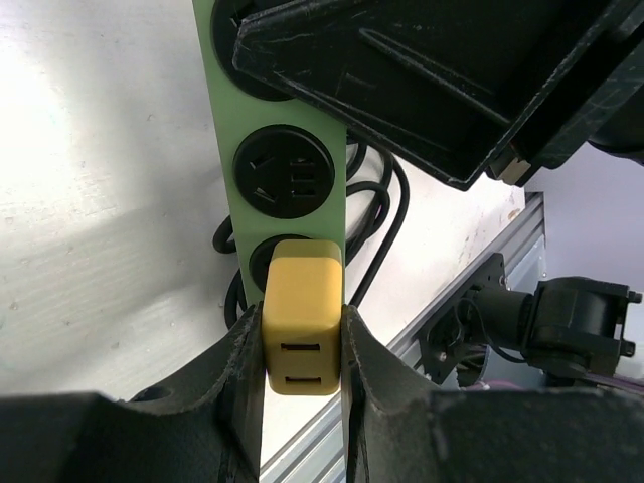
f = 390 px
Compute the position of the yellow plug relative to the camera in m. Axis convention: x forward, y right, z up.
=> 0.122, -0.009, -0.022
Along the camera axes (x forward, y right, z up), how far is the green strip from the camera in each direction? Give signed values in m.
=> 0.126, -0.032, 0.047
